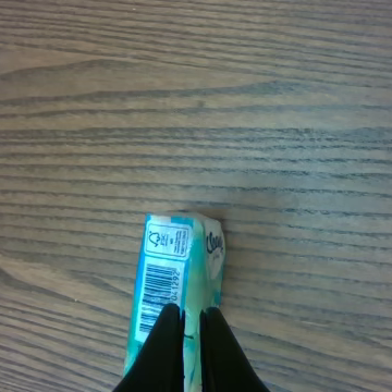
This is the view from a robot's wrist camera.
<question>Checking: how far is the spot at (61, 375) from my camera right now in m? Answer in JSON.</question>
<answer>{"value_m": 0.188}</answer>
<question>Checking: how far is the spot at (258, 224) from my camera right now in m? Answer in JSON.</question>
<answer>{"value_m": 0.179}</answer>
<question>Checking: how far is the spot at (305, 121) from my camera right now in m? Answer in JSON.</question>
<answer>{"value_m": 0.180}</answer>
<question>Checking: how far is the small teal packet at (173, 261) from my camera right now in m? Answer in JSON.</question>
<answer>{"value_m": 0.130}</answer>
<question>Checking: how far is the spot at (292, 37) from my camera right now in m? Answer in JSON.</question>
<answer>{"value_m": 0.186}</answer>
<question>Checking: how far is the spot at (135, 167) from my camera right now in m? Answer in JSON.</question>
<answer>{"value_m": 0.192}</answer>
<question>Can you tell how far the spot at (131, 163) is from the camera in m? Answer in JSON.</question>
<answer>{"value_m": 0.193}</answer>
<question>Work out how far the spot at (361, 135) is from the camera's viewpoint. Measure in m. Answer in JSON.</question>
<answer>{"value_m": 0.176}</answer>
